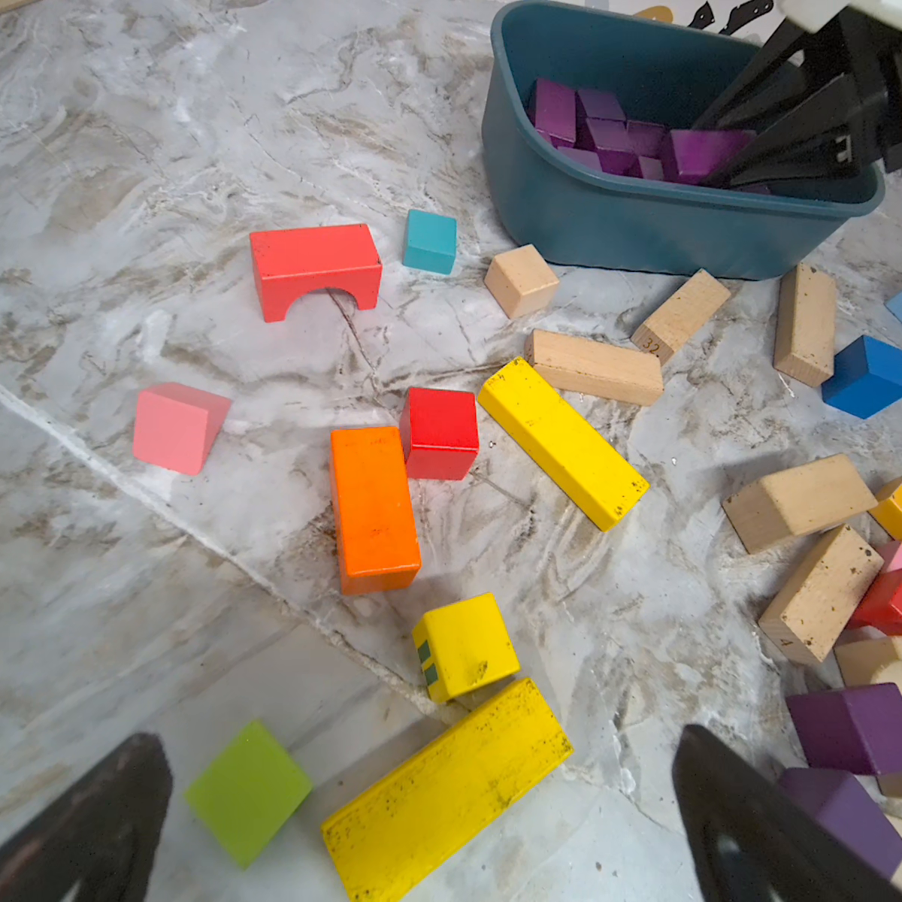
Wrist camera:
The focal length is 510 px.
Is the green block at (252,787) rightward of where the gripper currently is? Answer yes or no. no
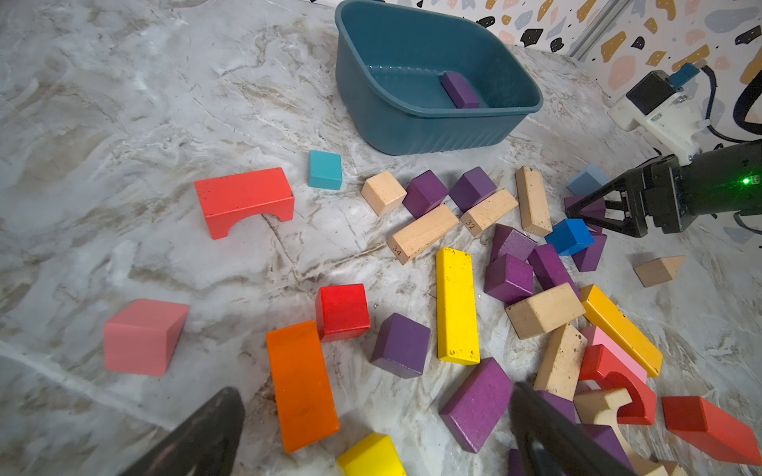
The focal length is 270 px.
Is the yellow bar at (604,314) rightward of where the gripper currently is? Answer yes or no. yes
